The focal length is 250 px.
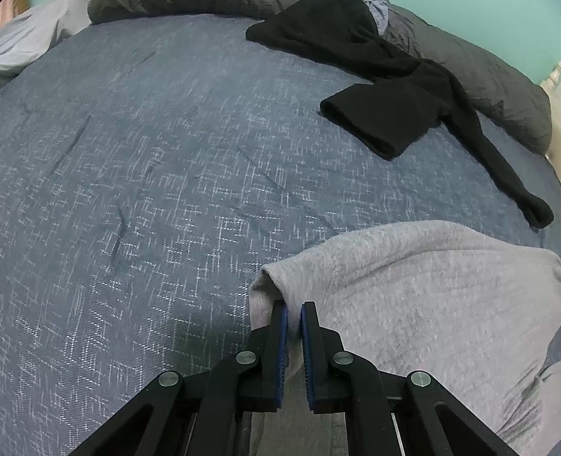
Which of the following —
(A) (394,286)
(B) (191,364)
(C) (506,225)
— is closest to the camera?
(B) (191,364)

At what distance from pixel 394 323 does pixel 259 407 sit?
133mm

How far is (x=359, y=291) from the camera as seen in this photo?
164mm

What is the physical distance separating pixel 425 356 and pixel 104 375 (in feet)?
0.730

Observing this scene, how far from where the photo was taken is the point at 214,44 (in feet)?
1.264

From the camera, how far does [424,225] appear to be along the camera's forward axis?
0.208 metres

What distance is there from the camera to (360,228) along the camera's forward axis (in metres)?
0.211

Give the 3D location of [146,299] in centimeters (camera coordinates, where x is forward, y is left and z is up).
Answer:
(14.0, 8.6, -4.4)

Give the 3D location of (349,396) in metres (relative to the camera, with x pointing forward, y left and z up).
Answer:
(0.059, -0.019, -0.049)

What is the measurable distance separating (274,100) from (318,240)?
203 millimetres

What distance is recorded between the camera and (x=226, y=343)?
137mm

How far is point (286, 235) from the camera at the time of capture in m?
0.189

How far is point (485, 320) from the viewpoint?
18.1 centimetres

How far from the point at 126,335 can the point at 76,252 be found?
0.246 feet

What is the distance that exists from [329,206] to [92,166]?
0.224 meters

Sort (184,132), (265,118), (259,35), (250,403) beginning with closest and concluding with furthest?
1. (250,403)
2. (184,132)
3. (265,118)
4. (259,35)

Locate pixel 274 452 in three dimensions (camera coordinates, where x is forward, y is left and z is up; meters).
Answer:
(0.103, 0.005, -0.130)

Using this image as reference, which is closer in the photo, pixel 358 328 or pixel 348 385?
pixel 348 385

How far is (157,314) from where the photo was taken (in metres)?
0.137

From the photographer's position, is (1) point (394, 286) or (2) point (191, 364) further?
(1) point (394, 286)

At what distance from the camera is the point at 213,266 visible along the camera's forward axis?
0.163 meters

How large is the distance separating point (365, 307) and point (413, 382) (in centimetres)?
10.3

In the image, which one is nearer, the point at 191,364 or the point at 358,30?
the point at 191,364
